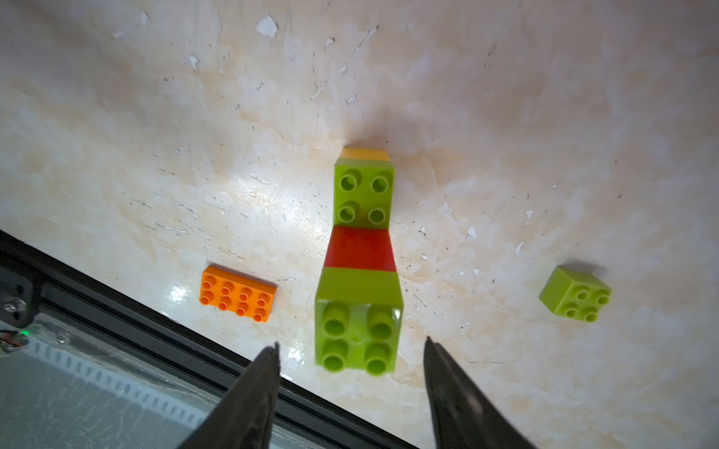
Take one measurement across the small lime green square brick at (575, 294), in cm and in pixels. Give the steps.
Real size ≈ 3.5 cm
Opposite edges: (570, 317), (581, 272)
Size in the image = √((581 - 570)² + (317 - 272)²) = 46 px
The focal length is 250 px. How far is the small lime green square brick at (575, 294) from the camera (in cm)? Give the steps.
Depth = focal length × real size / size in the image = 250 × 3.5 / 46 = 19.0 cm
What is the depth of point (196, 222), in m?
0.208
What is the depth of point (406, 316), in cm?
23.3
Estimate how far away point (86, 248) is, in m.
0.223
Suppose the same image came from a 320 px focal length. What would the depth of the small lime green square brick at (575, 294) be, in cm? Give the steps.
Depth = focal length × real size / size in the image = 320 × 3.5 / 46 = 24.3 cm
